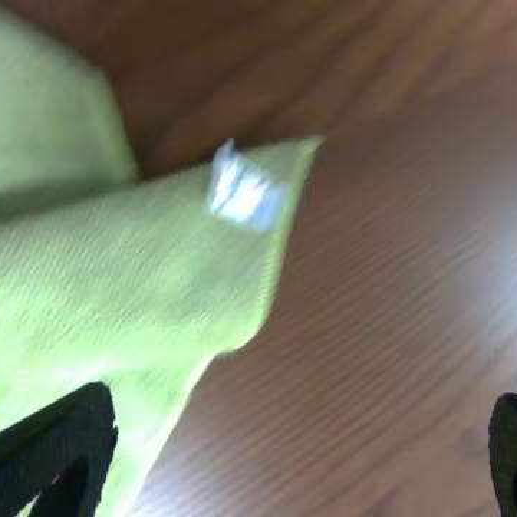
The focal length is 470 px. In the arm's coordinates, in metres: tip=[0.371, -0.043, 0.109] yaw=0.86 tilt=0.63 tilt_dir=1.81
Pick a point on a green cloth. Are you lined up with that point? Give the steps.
Green cloth: pixel (50, 275)
Spot straight below the gripper: (197, 355)
Error right in the picture ≈ -0.056 m
Error up in the picture ≈ 0.033 m
Picture right, in the arm's axes = (cos(yaw), sin(yaw)) = (cos(0.86), sin(0.86)) = (0.652, 0.758)
Picture up, in the arm's axes = (-sin(yaw), cos(yaw)) = (-0.758, 0.652)
Move = error right × picture right + error up × picture up = -0.056 × (0.652, 0.758) + 0.033 × (-0.758, 0.652) = (-0.062, -0.021) m
Target = tip + move = (0.371, -0.043) + (-0.062, -0.021) = (0.309, -0.064) m
Length of the move = √((-0.062)² + (-0.021)²) = 0.065 m
Lined up (within 0.02 m)? 0.065 ≥ 0.02, so no
